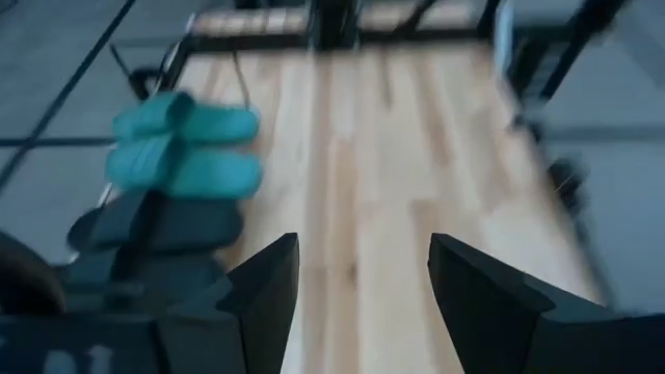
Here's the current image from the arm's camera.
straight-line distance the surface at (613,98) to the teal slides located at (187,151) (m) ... 2.39
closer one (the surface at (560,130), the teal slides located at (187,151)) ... teal slides located at (187,151)
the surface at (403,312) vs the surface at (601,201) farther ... surface at (601,201)
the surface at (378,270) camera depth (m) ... 0.48
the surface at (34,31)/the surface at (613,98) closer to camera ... surface at (613,98)
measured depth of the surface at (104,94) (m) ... 2.08
